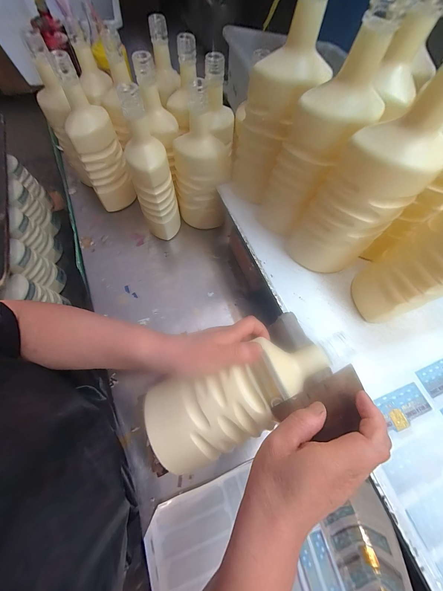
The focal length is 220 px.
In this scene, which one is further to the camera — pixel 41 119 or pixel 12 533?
pixel 41 119

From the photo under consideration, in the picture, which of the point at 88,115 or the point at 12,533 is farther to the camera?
the point at 88,115

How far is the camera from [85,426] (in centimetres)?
25.1

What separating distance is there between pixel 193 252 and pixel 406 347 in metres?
0.409

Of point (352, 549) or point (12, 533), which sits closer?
point (12, 533)

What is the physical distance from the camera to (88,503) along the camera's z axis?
0.203 meters

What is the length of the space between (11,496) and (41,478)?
0.022 m

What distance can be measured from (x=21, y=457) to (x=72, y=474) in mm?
48

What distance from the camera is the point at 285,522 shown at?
0.537 feet

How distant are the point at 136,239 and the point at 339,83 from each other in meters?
0.425

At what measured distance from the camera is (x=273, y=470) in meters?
0.180

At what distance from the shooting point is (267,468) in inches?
7.21

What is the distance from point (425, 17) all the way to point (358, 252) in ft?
0.775

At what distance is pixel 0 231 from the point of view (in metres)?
0.441

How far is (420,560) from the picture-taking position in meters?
0.207

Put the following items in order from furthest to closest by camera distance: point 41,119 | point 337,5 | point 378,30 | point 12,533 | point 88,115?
1. point 41,119
2. point 88,115
3. point 337,5
4. point 378,30
5. point 12,533

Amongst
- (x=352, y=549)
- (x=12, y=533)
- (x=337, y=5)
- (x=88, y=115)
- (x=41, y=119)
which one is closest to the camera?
(x=12, y=533)

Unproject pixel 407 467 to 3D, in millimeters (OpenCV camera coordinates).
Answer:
(202, 187, 238)

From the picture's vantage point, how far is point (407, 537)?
0.702ft

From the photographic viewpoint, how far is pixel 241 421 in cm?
23.2

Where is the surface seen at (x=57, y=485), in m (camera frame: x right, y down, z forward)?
(-0.147, 0.170, 0.196)

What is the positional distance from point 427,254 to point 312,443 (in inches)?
8.39

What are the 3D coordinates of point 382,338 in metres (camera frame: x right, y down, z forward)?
(0.223, 0.060, 0.304)
